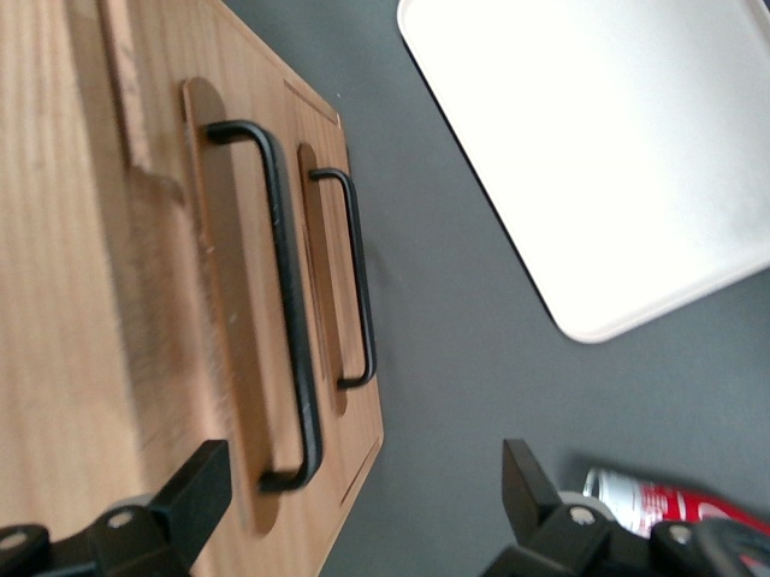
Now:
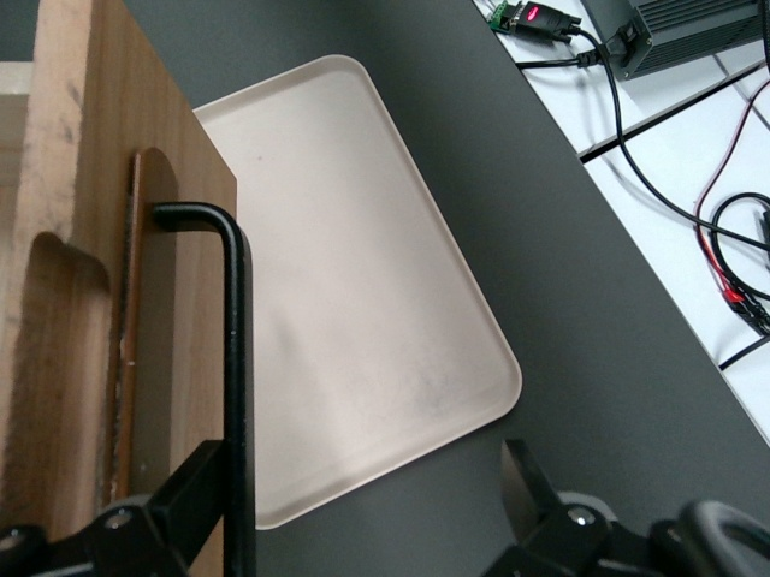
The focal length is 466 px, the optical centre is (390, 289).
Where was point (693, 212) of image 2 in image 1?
out of view
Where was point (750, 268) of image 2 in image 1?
out of view
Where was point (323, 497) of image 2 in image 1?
[638, 315]
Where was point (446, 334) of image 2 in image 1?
[769, 157]
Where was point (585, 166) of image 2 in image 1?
out of view
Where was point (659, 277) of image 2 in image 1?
out of view
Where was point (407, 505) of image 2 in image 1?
[721, 320]
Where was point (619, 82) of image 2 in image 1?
out of view
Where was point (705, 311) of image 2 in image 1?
out of view
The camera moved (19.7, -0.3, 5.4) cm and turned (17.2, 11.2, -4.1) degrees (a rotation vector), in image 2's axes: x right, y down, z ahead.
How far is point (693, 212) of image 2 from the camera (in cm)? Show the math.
In image 1: out of view, so can't triangulate
Depth ≈ 46.2 cm
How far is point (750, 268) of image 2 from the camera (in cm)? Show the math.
In image 1: out of view, so can't triangulate
Depth ≈ 45.0 cm
